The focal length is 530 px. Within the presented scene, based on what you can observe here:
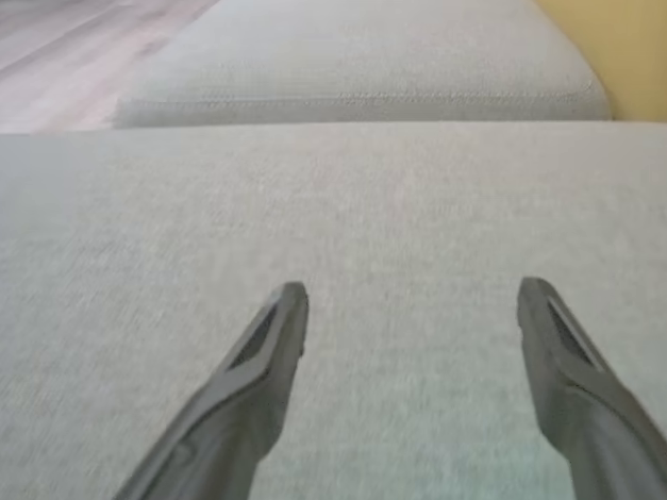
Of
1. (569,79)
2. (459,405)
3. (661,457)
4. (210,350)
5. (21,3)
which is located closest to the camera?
(661,457)

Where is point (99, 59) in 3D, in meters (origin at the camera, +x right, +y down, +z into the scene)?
(-0.778, -0.642, 1.875)

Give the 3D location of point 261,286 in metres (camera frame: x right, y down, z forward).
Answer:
(-0.030, 0.015, 0.226)

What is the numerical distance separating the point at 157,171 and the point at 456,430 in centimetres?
23.7

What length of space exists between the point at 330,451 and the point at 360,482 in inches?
0.55

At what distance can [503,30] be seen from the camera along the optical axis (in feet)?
2.034

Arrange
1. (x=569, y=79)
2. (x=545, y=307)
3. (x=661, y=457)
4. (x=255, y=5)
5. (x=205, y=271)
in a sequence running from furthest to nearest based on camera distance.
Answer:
(x=255, y=5), (x=569, y=79), (x=205, y=271), (x=545, y=307), (x=661, y=457)

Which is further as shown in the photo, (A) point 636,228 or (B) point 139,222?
(B) point 139,222

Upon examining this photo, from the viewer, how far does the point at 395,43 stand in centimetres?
58.6

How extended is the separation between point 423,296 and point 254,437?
0.141 m

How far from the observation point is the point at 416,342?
0.195 meters

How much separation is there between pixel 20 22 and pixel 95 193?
259.4cm

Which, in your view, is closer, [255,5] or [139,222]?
[139,222]

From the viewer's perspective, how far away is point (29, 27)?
233.6 cm

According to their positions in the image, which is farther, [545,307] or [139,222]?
[139,222]

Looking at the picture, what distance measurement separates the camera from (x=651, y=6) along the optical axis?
0.503m

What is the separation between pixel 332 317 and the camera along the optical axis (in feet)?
0.686

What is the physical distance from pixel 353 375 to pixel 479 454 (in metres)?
0.051

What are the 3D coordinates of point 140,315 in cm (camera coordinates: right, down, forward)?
(-7.5, 2.6, 21.9)

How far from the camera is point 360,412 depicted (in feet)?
0.571

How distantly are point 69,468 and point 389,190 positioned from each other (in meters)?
0.188

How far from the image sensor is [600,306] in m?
0.201

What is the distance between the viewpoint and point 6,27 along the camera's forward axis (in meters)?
2.353
